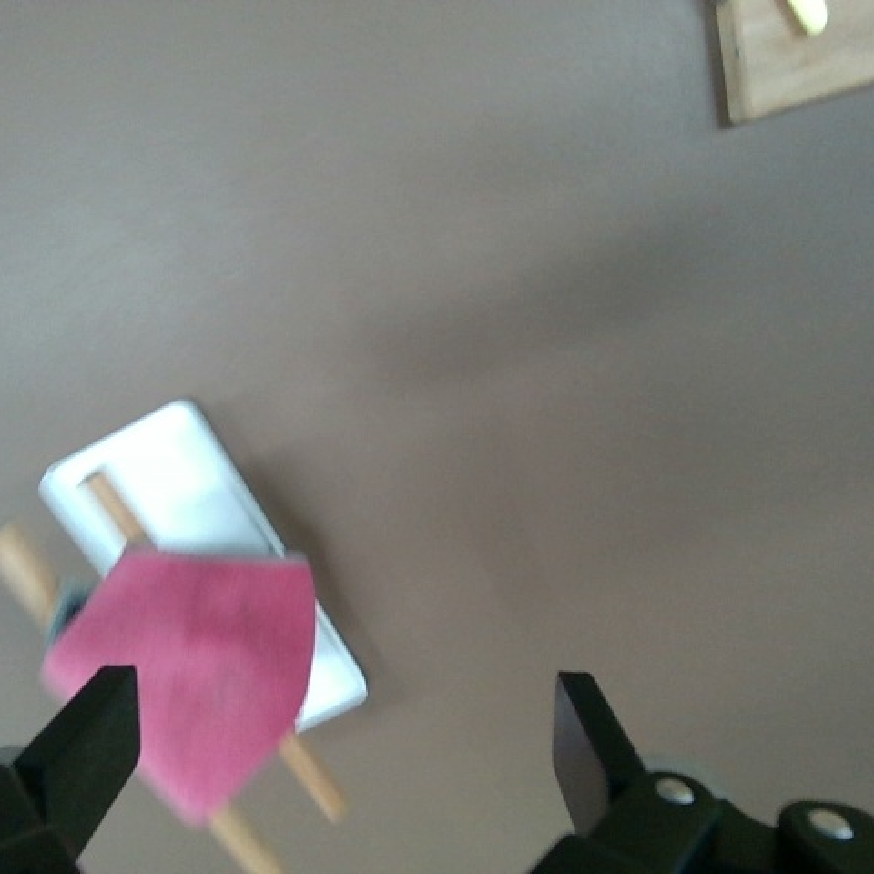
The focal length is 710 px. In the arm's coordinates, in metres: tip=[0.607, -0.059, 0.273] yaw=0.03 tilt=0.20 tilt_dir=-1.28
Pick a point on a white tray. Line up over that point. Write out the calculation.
White tray: pixel (166, 463)
Going straight down, the gripper lands at: (351, 417)
Offset right in the image ≈ -0.115 m
Offset up in the image ≈ -0.025 m
Image right, in the arm's axes = (cos(yaw), sin(yaw)) = (cos(0.03), sin(0.03)) = (1.000, 0.030)
Image up, in the arm's axes = (-sin(yaw), cos(yaw)) = (-0.030, 1.000)
Move = offset right × image right + offset up × image up = -0.115 × (1.000, 0.030) + (-0.025) × (-0.030, 1.000) = (-0.114, -0.028) m
Goal = tip + move = (0.607, -0.059) + (-0.114, -0.028) = (0.493, -0.087) m
Distance to move = √((-0.114)² + (-0.028)²) = 0.117 m
Lined up already (within 0.02 m)? 0.117 ≥ 0.02, so no
